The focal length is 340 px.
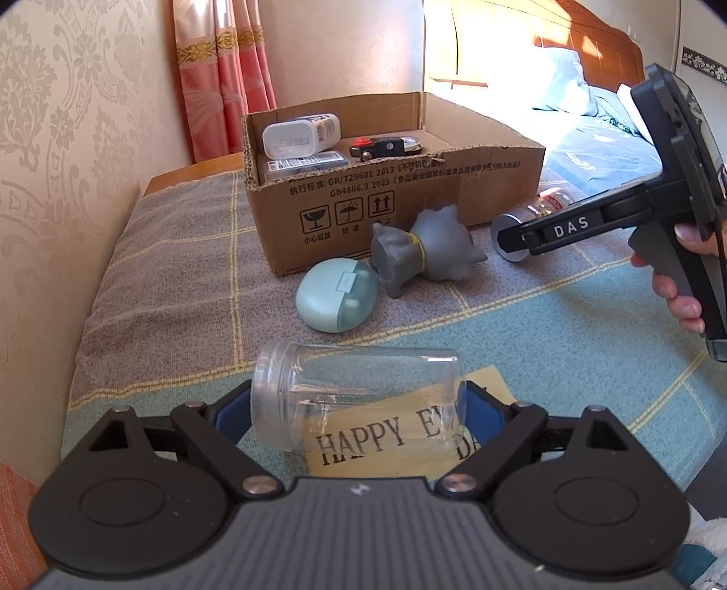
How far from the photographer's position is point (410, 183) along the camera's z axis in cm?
22.9

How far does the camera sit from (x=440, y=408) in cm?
11.8

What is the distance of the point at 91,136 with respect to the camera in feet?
0.835

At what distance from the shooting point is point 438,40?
3.416ft

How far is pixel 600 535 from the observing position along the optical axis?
0.037 meters

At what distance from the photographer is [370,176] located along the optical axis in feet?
0.703

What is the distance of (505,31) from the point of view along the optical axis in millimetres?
1041

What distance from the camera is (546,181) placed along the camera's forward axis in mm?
371

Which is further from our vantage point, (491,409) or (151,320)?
(151,320)

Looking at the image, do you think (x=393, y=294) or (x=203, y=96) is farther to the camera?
(x=203, y=96)

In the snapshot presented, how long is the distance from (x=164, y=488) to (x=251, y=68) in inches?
42.25

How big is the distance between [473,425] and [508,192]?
226mm

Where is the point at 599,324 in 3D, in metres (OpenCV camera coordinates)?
(0.181, 0.015, 0.210)

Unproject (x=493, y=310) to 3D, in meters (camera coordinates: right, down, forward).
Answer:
(0.093, 0.004, 0.223)

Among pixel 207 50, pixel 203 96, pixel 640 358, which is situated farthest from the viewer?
pixel 203 96

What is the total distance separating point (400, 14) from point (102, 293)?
1.531m

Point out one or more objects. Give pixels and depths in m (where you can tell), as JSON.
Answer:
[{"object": "clear empty jar", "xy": [359, 395]}, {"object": "wall", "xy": [68, 136]}, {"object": "blanket", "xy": [182, 291], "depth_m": 0.239}]

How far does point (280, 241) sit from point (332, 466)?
5.92 inches
